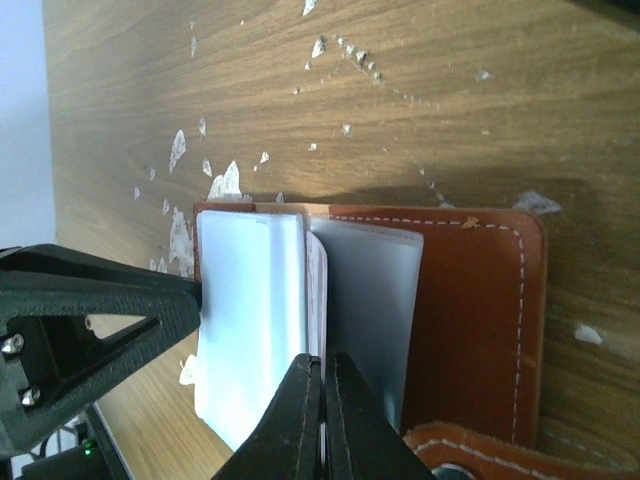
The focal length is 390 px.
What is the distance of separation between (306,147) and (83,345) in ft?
0.45

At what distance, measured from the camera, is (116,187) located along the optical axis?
294mm

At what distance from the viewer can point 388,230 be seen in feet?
0.32

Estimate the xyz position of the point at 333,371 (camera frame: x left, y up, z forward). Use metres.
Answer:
(-0.002, -0.027, 0.082)

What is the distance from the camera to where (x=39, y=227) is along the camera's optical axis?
0.54m

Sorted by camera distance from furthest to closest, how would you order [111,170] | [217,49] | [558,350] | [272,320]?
[111,170] → [217,49] → [272,320] → [558,350]

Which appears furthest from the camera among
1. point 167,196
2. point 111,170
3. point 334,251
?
point 111,170

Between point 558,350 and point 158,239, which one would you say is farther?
point 158,239

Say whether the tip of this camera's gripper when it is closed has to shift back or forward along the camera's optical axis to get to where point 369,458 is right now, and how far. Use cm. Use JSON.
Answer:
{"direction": "back", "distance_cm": 4.3}

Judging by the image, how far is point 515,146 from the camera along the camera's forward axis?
80mm

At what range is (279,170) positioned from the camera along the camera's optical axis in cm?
14.0

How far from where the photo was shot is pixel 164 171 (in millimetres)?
220

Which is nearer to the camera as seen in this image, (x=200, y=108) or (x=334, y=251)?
(x=334, y=251)

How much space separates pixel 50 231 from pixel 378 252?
1.985 ft

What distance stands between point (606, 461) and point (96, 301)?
15.5 centimetres

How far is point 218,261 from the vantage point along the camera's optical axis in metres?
0.15

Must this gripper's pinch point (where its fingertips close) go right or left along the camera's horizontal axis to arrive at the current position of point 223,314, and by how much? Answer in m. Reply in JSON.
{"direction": "left", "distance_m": 0.040}

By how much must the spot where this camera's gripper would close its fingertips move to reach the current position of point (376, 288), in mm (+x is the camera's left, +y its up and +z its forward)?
(-13, 21, 2)

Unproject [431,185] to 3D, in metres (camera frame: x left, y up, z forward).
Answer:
(-0.027, 0.014, 0.095)

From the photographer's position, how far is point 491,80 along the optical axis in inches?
3.24

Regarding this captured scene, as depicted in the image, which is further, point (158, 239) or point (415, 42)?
point (158, 239)

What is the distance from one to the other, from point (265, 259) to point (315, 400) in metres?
0.07

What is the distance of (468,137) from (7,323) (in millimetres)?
157

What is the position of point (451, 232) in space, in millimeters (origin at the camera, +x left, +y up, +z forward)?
(-29, 2, 87)

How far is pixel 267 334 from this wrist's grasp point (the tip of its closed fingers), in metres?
0.04

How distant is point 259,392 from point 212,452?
0.09 m

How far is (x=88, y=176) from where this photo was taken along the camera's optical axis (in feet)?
1.18
